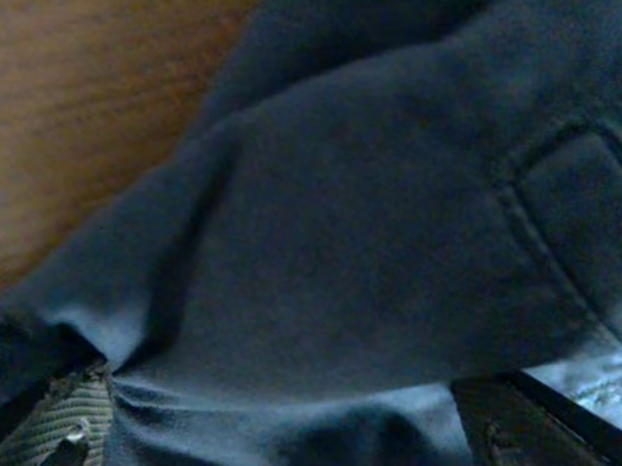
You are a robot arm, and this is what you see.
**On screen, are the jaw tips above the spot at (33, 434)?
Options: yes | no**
yes

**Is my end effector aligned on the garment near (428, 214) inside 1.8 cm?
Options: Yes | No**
No

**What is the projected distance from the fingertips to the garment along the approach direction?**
0.8 cm

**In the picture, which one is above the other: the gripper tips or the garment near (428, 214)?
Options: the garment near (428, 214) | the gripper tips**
the garment near (428, 214)

